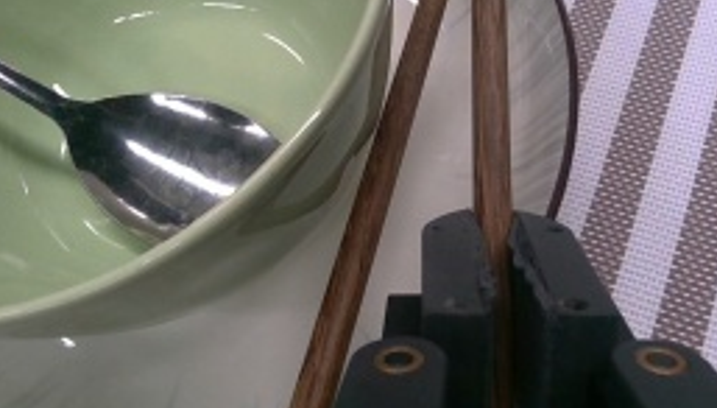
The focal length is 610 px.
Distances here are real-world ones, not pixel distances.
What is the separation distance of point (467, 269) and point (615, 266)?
0.239 ft

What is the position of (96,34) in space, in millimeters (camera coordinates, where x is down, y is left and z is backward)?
(-45, 69, -173)

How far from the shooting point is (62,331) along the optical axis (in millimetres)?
96

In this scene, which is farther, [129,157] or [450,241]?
[129,157]

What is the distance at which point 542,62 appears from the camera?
13.7 cm

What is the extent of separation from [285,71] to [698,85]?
0.111 m

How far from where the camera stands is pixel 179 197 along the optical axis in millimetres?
130

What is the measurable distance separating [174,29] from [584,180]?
0.385ft

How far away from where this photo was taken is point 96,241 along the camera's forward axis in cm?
15.9

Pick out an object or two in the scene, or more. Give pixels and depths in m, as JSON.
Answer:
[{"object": "spoon", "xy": [149, 157], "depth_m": 0.133}, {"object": "green bowl", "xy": [43, 171], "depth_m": 0.165}]

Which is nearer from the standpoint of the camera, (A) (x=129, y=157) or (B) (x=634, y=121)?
(A) (x=129, y=157)

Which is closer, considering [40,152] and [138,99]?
[138,99]

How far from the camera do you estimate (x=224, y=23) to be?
17.1cm

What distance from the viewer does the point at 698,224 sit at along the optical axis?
14.0 centimetres

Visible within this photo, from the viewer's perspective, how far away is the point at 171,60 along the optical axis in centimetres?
17.2

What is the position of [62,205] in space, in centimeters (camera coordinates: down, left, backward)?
(0.1, 7.3, -16.2)

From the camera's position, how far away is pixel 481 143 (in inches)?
3.97

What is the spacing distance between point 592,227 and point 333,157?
7.8cm
